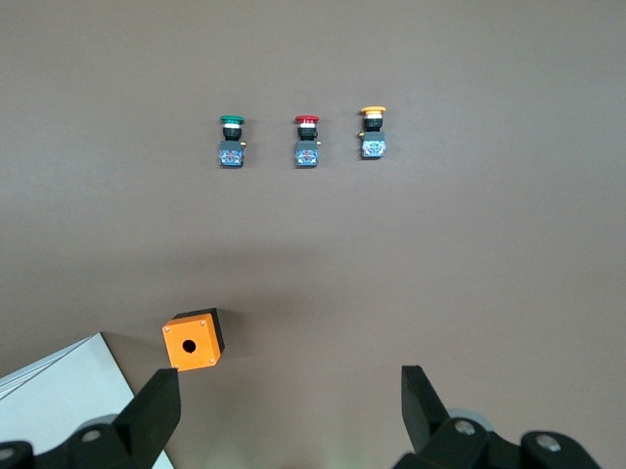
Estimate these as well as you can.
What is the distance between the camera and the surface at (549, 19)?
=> 59.0 cm
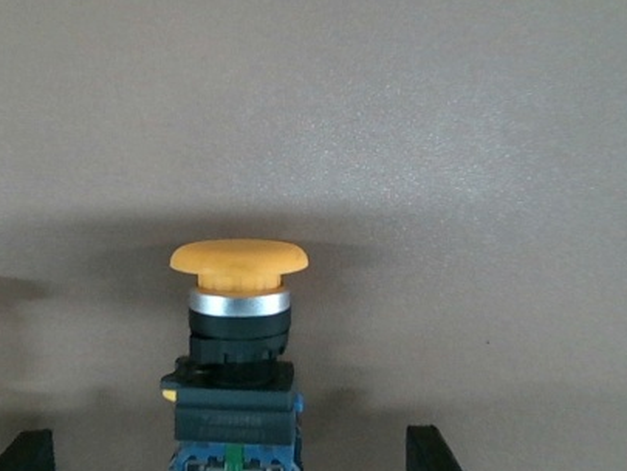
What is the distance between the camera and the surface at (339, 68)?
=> 18.8 cm
